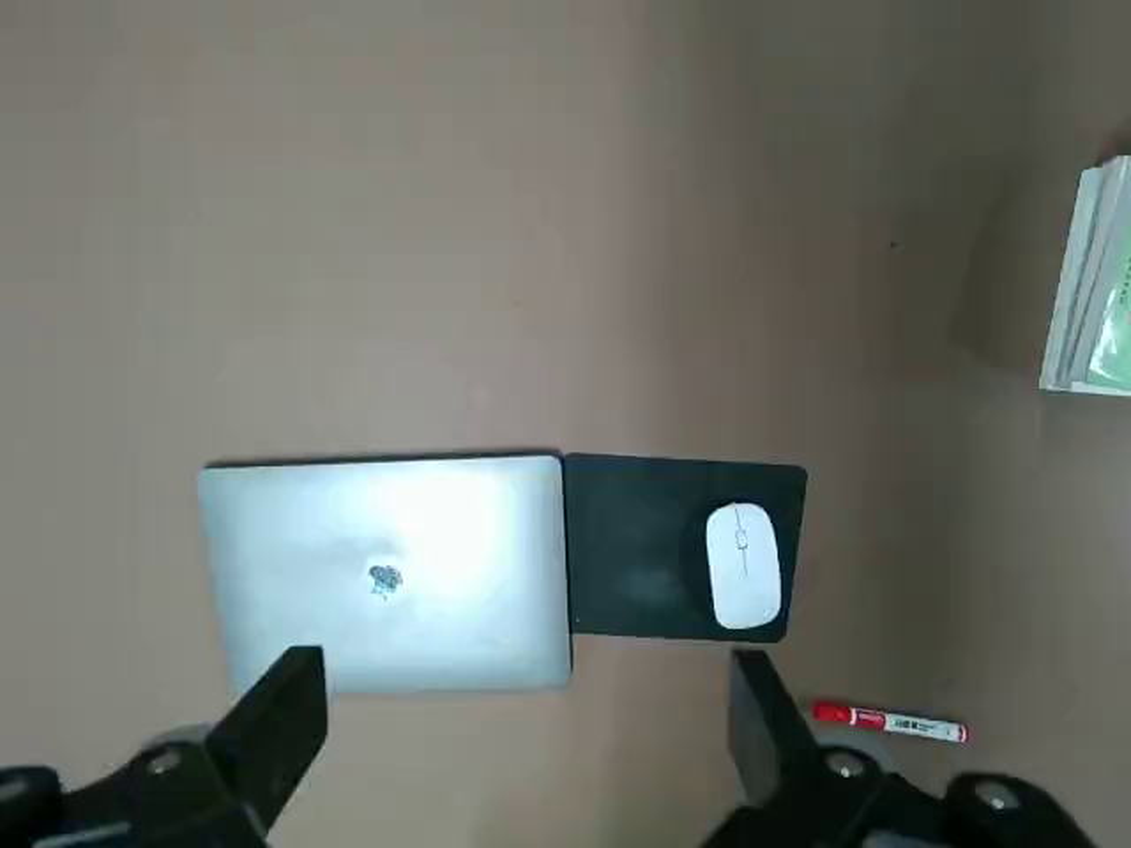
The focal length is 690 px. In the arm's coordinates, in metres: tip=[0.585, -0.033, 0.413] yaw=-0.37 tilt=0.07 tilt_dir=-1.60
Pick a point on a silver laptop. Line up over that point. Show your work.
Silver laptop: pixel (414, 566)
Where the gripper would land: (556, 400)
Error right in the picture ~ -0.121 m
Error up in the picture ~ -0.140 m
Picture right, in the arm's axes = (cos(yaw), sin(yaw)) = (cos(-0.37), sin(-0.37)) = (0.932, -0.362)
Picture up, in the arm's axes = (-sin(yaw), cos(yaw)) = (0.362, 0.932)
Move = error right * picture right + error up * picture up = -0.121 * (0.932, -0.362) + (-0.140) * (0.362, 0.932) = (-0.163, -0.087) m
New position = tip + move = (0.585, -0.033) + (-0.163, -0.087) = (0.422, -0.120) m
Length of the move = sqrt((-0.163)**2 + (-0.087)**2) = 0.185 m
Lined up before the move (within 0.02 m)? 0.185 >= 0.02, so no
